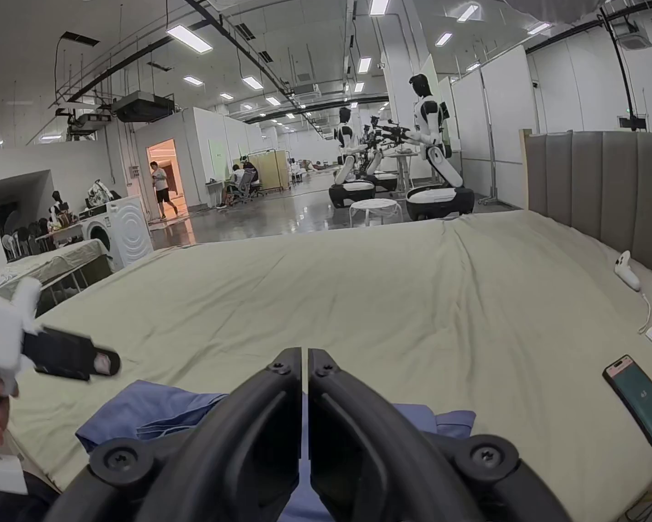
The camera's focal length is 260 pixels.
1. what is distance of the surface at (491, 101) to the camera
approx. 242.0 centimetres
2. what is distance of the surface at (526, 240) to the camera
approx. 68.5 centimetres
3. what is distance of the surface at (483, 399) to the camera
approx. 26.6 centimetres
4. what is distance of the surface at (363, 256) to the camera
approx. 79.1 centimetres
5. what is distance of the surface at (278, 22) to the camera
approx. 500.9 centimetres
